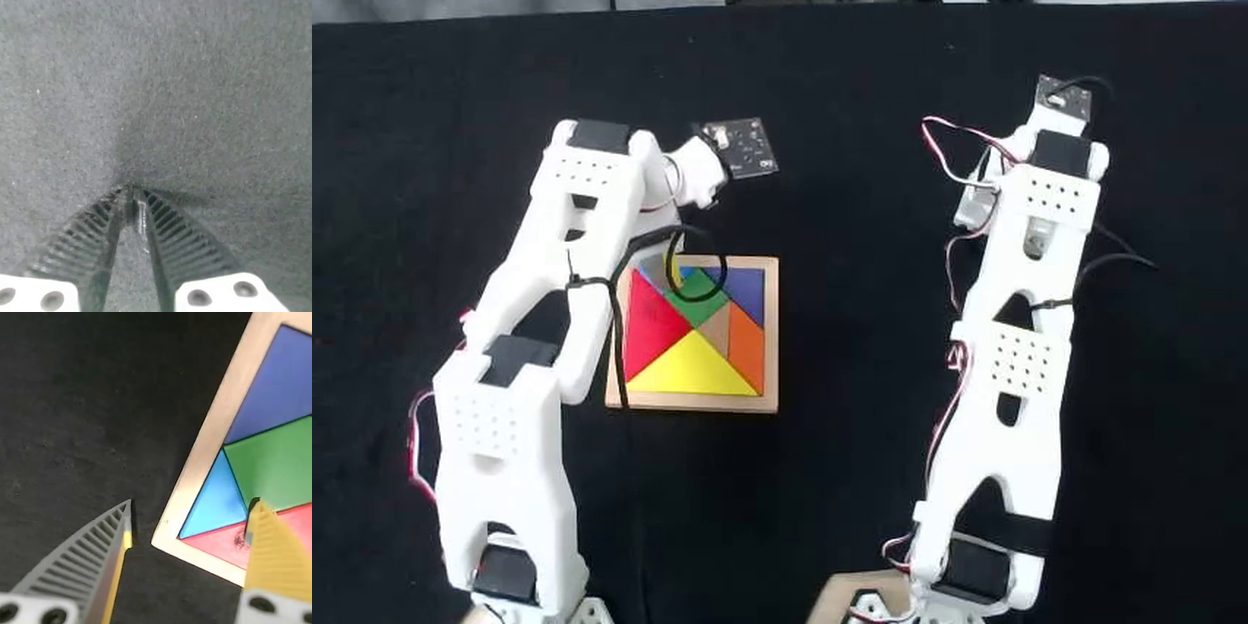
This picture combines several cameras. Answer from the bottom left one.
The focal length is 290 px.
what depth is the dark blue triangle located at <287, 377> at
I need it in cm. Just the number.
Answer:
11.4
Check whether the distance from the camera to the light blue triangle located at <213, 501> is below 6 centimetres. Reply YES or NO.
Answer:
NO
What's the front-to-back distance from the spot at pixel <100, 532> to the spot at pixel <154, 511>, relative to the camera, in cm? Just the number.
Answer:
4.1
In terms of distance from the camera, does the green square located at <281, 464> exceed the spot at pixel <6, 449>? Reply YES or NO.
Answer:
NO
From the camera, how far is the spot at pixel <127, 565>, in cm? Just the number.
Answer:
15.9
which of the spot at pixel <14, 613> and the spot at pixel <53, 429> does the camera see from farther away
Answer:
spot at pixel <53, 429>
